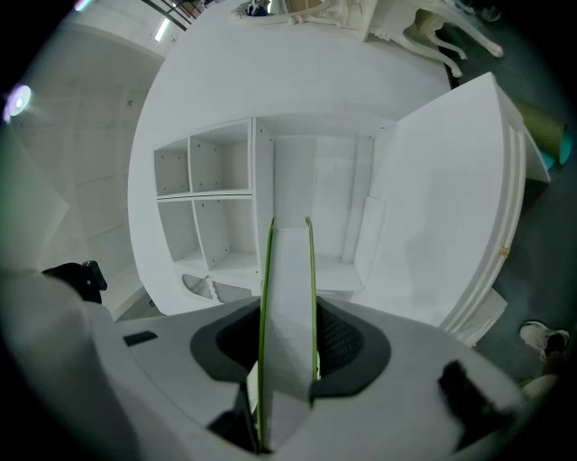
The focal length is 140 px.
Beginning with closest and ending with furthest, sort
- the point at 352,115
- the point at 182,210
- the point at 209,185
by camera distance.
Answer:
the point at 352,115 < the point at 209,185 < the point at 182,210

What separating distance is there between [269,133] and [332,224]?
0.567 m

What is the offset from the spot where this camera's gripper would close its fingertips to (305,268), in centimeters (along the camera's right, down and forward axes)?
(1.9, -2.2, -0.4)

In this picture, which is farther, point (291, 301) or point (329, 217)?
point (329, 217)

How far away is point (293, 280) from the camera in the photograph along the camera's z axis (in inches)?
3.93

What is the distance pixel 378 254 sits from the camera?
49.6cm

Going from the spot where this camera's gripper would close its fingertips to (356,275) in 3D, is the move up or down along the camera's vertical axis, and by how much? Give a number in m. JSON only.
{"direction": "down", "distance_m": 0.194}

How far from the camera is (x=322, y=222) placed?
74.6cm

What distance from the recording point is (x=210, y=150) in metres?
0.596

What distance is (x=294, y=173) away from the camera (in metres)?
0.683

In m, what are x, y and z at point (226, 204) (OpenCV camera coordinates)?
(-0.385, -0.150, 0.784)

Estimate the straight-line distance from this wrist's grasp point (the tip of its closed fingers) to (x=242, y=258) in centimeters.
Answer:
76.4

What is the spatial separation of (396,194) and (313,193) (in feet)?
1.310

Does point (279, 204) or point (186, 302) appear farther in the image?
point (186, 302)

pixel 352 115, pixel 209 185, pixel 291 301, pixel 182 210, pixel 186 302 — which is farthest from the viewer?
pixel 186 302

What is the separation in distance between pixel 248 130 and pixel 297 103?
0.651ft

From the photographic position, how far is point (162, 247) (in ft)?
3.147

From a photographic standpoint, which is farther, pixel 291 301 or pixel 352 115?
pixel 352 115

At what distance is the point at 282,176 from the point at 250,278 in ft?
1.821

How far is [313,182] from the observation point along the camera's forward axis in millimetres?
683

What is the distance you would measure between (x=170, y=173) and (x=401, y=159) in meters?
1.135

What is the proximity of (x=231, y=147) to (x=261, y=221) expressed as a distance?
0.486 m

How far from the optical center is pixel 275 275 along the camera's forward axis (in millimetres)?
101

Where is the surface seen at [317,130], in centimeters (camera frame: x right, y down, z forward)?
(12.5, -44.3, 52.3)

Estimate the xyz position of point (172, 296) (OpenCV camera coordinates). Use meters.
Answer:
(-1.454, 0.840, 1.280)

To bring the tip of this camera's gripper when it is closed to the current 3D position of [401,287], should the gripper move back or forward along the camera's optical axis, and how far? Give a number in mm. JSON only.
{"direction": "forward", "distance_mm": 222}

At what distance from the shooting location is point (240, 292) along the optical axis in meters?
0.678
